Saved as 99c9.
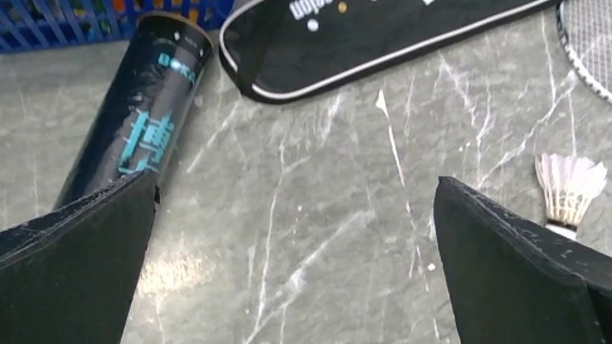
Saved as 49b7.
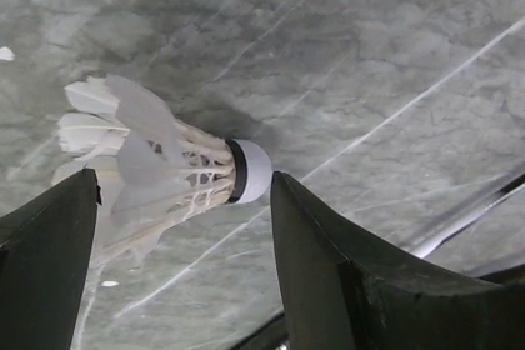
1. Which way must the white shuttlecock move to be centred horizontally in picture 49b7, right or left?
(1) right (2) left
1
